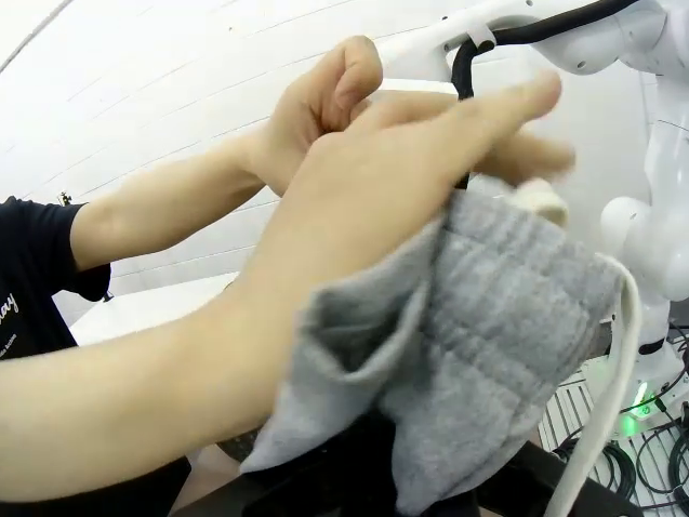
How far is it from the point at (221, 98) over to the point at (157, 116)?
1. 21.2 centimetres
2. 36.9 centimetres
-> 2
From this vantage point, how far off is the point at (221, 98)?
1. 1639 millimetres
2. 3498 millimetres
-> 1
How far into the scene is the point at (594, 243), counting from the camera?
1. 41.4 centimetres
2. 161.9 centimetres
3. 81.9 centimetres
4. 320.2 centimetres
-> 2
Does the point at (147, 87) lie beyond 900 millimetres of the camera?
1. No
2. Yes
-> 2
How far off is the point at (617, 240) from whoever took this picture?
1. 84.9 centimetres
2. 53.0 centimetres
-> 2
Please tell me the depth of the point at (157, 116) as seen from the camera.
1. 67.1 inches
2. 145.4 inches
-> 1
